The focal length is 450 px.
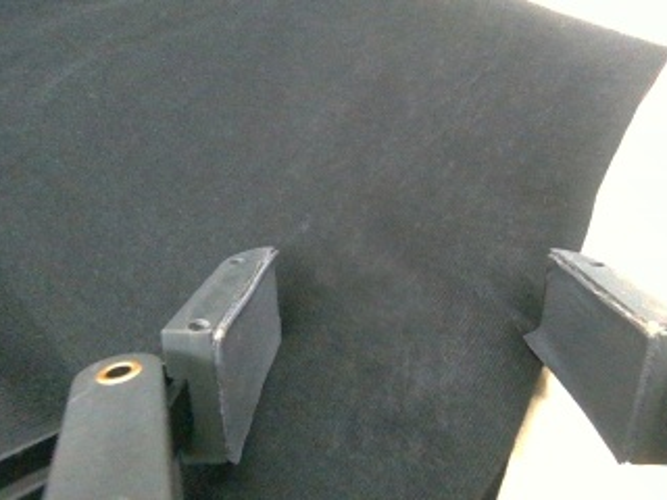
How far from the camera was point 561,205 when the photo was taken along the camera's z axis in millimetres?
136

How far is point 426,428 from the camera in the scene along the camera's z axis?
0.094 metres

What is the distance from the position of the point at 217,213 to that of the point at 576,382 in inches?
4.23

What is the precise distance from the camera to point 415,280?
0.393 ft

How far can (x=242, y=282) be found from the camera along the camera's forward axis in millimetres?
84

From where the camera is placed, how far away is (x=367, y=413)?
0.318 ft

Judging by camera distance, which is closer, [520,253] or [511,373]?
[511,373]

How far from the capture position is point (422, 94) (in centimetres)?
16.6

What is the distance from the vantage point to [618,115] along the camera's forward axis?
6.26 inches

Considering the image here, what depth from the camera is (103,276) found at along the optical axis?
0.129m

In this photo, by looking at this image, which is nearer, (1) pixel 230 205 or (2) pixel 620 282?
(2) pixel 620 282

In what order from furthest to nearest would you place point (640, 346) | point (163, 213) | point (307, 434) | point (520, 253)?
point (163, 213), point (520, 253), point (307, 434), point (640, 346)

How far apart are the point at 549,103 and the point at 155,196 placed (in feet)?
0.467

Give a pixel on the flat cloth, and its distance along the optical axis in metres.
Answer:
[240, 134], 0.164 metres

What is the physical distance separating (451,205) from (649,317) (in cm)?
7.3

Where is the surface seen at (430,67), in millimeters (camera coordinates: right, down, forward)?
(38, -71, 173)

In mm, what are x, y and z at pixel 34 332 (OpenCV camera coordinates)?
(-73, 20, 117)

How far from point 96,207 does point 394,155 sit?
0.096 metres
